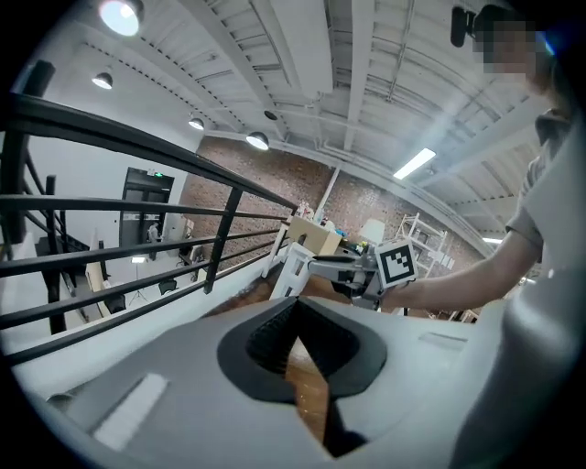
Between the spot at pixel <331, 111> and the spot at pixel <317, 279>, how far is it, in m? Digits only. Answer: 3.24
Please compare the spot at pixel <331, 111> and the spot at pixel <252, 123> and say which is nearer to the camera. Answer: spot at pixel <331, 111>
Give me the range from the camera to the spot at pixel <404, 159>. Use m. Digits only. Answer: 2.49
